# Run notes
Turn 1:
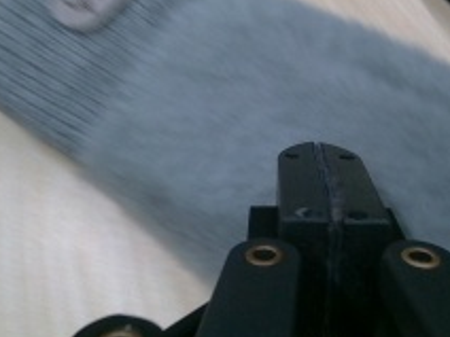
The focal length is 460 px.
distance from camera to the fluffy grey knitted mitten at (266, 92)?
15.0 cm
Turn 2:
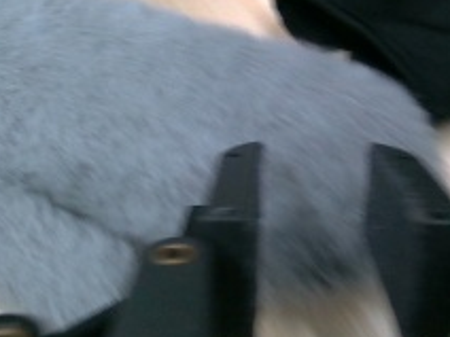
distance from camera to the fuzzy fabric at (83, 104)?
12.1 cm
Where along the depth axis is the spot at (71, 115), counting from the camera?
12.0 cm
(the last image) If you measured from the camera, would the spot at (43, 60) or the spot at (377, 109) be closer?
The spot at (377, 109)
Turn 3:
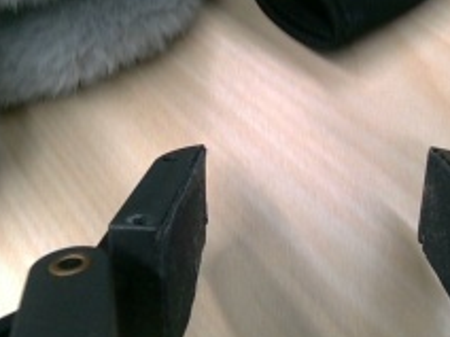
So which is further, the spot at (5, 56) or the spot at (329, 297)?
The spot at (5, 56)
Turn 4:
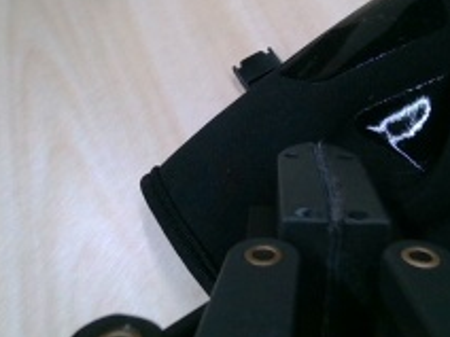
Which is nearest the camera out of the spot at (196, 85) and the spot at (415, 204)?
The spot at (415, 204)
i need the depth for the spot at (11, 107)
15.9 cm
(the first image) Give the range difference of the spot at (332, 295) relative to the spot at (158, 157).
-5.7 cm
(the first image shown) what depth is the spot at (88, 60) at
14.8 cm
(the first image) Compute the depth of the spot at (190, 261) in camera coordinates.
13.6 cm
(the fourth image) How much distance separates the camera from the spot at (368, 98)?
11.0 cm
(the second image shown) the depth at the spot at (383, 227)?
8.4 cm
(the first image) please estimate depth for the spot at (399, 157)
12.6 cm
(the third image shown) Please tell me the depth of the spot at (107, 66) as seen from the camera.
13.6 cm
